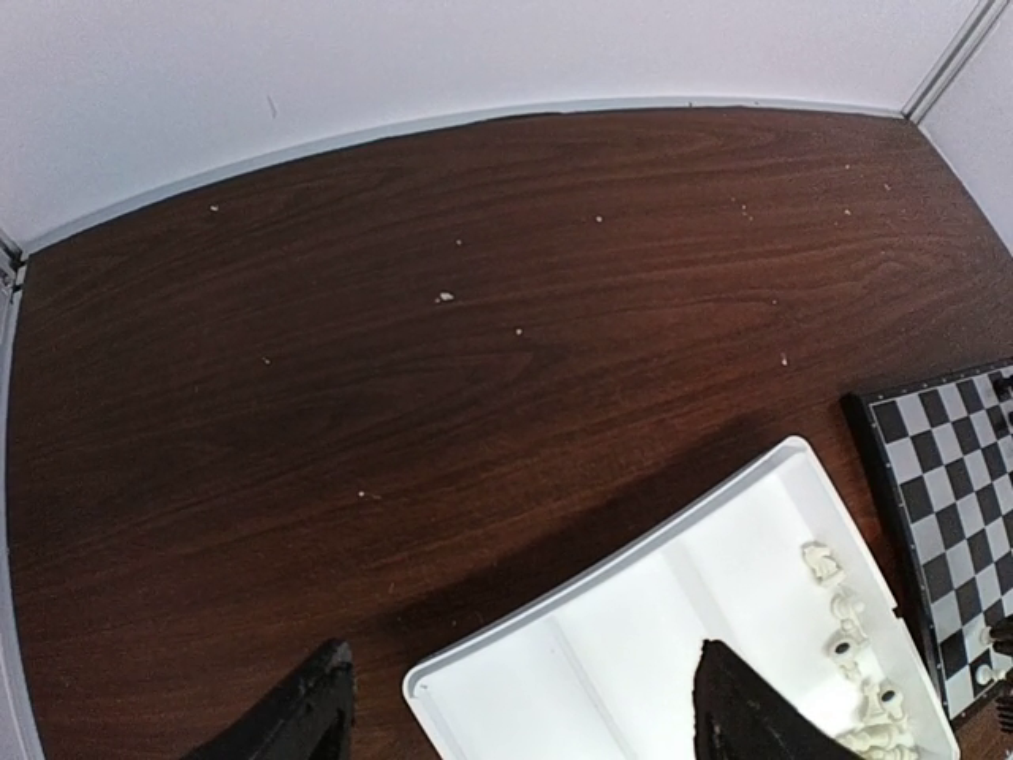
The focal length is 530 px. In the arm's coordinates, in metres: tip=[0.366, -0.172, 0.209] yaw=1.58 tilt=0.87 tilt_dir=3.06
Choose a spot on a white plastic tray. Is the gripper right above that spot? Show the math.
White plastic tray: pixel (581, 676)
Where the gripper would land: (487, 646)
Offset right in the image ≈ 0.054 m
Offset up in the image ≈ -0.018 m
Image right, in the arm's axes = (cos(yaw), sin(yaw)) = (cos(1.58), sin(1.58)) = (-0.009, 1.000)
Image up, in the arm's axes = (-sin(yaw), cos(yaw)) = (-1.000, -0.009)
Move = offset right × image right + offset up × image up = 0.054 × (-0.009, 1.000) + (-0.018) × (-1.000, -0.009) = (0.018, 0.054) m
Target = tip + move = (0.366, -0.172) + (0.018, 0.054) = (0.384, -0.118) m
Distance to move = √(0.018² + 0.054²) = 0.057 m
Lined up (within 0.02 m)? 0.057 ≥ 0.02, so no
